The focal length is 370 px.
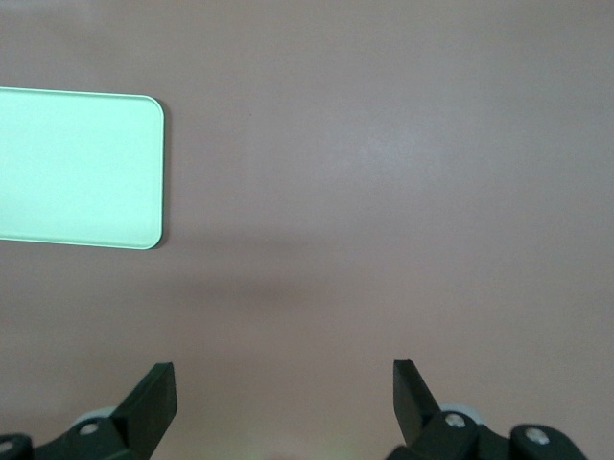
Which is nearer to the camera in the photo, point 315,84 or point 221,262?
point 315,84

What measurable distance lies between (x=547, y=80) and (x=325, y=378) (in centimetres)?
63.8

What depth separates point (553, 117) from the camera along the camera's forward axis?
61.2 cm

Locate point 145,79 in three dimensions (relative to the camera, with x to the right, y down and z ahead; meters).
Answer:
(-0.280, -0.261, 0.630)

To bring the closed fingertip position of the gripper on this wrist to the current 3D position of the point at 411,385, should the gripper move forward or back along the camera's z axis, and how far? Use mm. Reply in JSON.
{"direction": "back", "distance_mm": 39}

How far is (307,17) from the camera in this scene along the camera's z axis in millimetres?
608

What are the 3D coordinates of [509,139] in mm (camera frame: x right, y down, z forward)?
(337, -155, 619)

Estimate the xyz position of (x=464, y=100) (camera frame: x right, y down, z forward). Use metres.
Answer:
(0.259, -0.219, 0.614)

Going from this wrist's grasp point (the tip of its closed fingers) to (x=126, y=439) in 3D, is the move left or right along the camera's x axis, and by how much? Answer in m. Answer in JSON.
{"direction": "left", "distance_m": 0.045}

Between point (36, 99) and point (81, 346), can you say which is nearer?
point (36, 99)

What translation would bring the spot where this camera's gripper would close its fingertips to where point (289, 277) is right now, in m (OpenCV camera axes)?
(-0.025, 0.022, 0.499)

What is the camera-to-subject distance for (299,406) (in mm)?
692

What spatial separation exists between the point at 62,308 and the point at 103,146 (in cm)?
31.2

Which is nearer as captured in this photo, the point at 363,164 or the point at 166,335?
the point at 363,164

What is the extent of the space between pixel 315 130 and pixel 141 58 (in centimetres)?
32.0

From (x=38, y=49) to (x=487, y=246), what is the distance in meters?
0.84

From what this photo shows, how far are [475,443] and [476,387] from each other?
675 mm

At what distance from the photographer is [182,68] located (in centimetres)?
62.6

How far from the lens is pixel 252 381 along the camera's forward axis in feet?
2.26

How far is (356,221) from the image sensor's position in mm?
646

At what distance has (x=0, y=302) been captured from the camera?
0.69 m

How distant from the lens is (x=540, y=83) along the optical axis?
23.85 inches

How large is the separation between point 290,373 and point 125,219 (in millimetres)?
408

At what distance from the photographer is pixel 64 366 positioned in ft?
2.30

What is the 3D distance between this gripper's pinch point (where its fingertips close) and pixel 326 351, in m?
0.54
